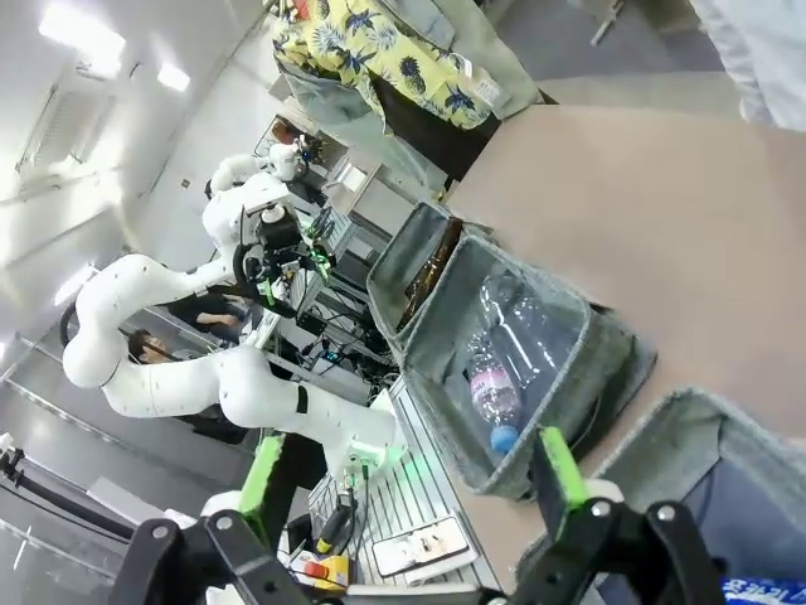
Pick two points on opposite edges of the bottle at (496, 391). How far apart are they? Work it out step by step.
Actual span ≈ 5.2 cm
Opposite edges: (472, 402), (511, 385)
Span in the image = √((511 - 472)² + (402 - 385)²) = 43 px
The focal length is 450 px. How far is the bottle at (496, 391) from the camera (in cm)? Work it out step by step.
Distance = focal length · actual span / span in the image = 450 · 5.2 / 43 = 54.4 cm
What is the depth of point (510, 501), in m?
0.476
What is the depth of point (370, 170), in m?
2.088
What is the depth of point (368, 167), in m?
2.143
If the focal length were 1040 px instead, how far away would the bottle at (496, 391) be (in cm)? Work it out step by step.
Distance = focal length · actual span / span in the image = 1040 · 5.2 / 43 = 125.8 cm
